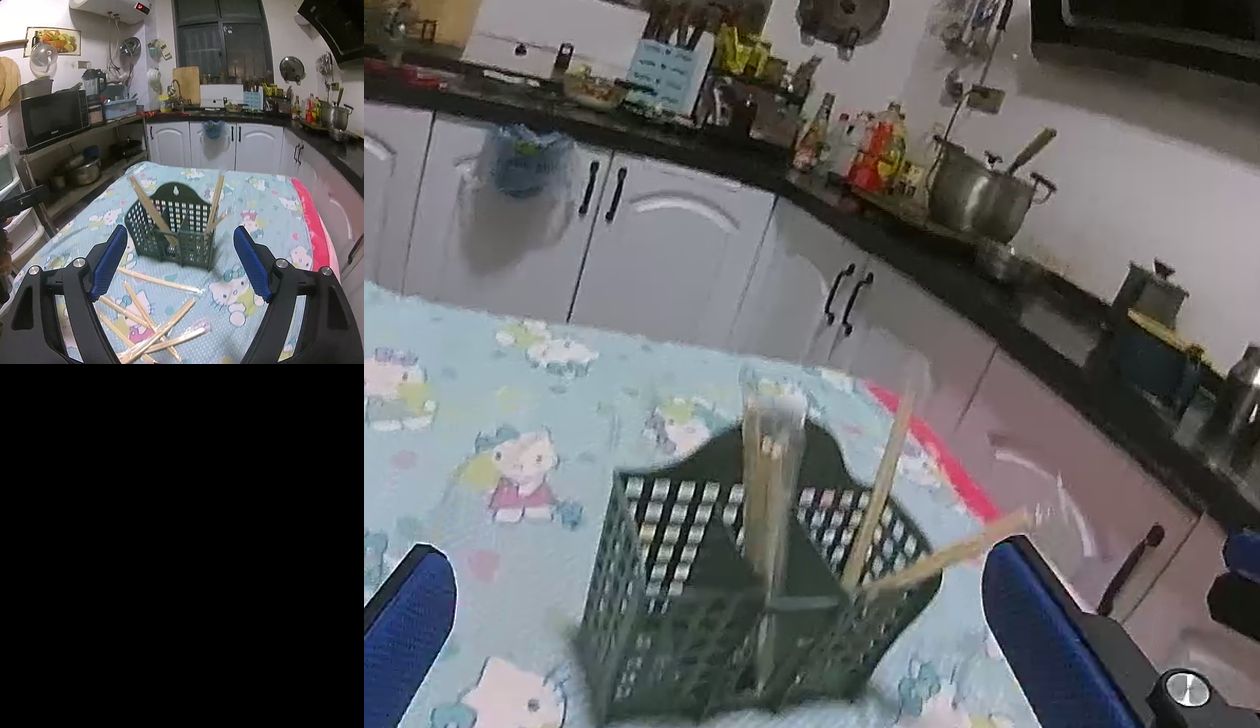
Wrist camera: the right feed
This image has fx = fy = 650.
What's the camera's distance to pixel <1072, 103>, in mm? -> Around 1487 mm
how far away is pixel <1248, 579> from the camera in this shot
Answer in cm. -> Around 16.8 cm
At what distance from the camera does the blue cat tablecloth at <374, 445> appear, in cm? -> Around 39.7 cm
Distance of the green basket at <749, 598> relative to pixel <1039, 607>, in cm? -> Around 21.7 cm
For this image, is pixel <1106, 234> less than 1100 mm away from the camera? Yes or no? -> No
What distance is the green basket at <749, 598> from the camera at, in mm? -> Around 287 mm
